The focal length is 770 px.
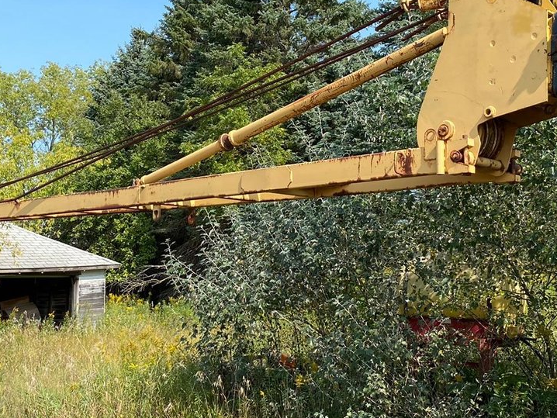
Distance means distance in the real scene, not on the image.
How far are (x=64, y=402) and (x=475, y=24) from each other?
785 cm

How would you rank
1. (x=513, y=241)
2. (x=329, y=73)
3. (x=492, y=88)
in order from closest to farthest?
(x=492, y=88) < (x=513, y=241) < (x=329, y=73)

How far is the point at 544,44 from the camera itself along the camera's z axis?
10.7ft

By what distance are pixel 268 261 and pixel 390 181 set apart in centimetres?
501

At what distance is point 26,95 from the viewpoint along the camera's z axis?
161ft

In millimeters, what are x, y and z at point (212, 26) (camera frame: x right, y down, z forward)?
(-2431, -6765, 28297)

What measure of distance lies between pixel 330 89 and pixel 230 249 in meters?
5.84

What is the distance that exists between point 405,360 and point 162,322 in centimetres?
1242

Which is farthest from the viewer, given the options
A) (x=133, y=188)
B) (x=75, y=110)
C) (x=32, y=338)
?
(x=75, y=110)

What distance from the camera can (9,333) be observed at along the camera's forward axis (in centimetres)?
1677

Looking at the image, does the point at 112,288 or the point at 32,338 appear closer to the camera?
the point at 32,338

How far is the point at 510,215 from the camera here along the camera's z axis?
733 cm

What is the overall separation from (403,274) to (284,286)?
144cm

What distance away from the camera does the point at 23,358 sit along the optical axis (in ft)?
45.2

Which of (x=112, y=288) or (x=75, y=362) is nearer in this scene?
(x=75, y=362)

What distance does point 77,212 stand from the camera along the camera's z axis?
591cm

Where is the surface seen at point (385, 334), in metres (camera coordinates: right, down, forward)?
(1.07, 1.26, 7.92)

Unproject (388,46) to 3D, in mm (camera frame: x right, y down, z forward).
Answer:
(1646, -2437, 11493)

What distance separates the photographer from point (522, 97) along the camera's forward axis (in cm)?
334

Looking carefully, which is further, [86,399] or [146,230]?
[146,230]

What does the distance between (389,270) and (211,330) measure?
112 inches

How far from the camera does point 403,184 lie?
13.1ft

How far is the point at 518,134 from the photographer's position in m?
6.90
